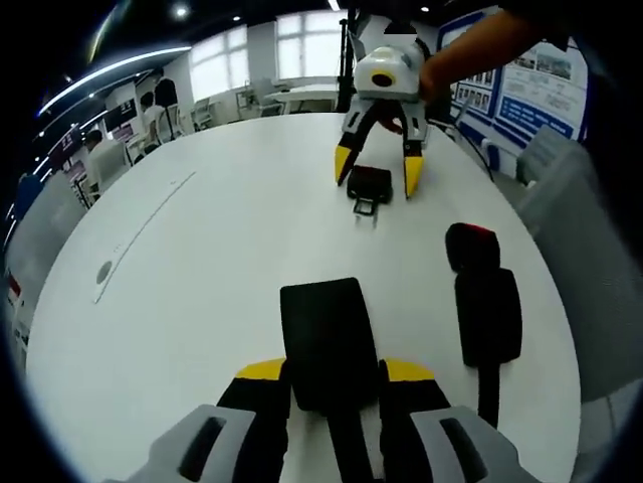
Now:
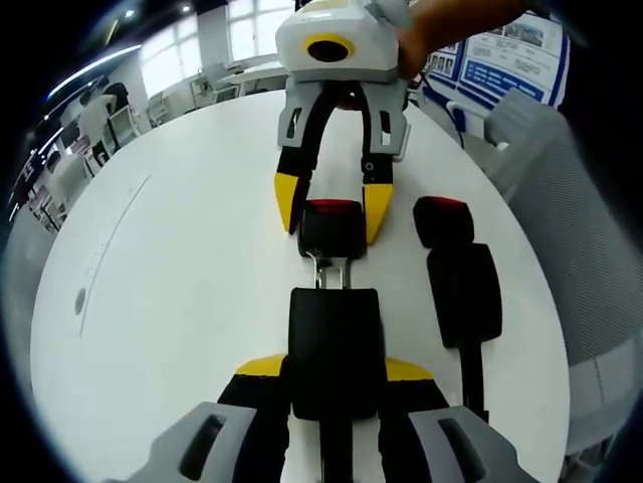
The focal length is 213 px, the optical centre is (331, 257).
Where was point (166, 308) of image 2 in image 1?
[195, 292]
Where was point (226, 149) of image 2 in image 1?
[273, 160]
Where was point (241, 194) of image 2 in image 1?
[285, 202]
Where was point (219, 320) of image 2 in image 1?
[249, 311]
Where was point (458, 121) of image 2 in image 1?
[492, 159]
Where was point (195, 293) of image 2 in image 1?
[228, 282]
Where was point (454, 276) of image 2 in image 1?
[479, 295]
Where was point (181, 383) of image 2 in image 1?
[195, 365]
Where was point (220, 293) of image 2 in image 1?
[254, 286]
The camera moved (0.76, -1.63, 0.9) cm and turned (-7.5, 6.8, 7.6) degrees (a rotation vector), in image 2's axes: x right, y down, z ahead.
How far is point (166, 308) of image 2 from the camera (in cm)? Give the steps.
In image 1: (195, 292)
Lens distortion: too large to triangulate
Estimated depth ≈ 14.1 cm
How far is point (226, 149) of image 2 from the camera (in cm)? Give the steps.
In image 1: (273, 160)
Lens distortion: too large to triangulate
Estimated depth ≈ 27.9 cm
